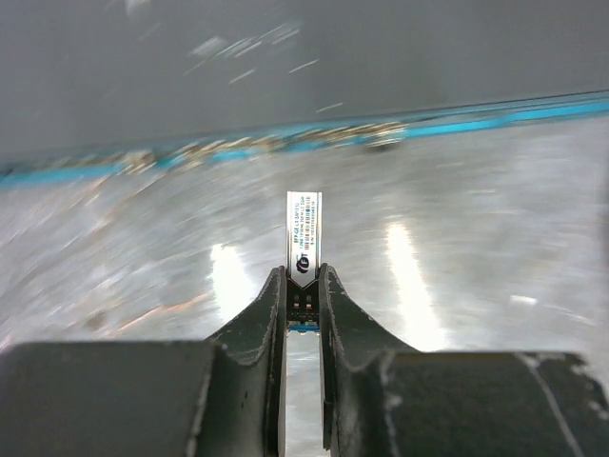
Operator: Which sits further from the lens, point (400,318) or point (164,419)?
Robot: point (400,318)
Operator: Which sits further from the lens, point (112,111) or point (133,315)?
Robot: point (133,315)
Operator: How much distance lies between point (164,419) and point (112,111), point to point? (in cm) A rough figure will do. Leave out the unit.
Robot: 19
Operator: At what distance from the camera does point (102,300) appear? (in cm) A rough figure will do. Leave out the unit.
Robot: 22
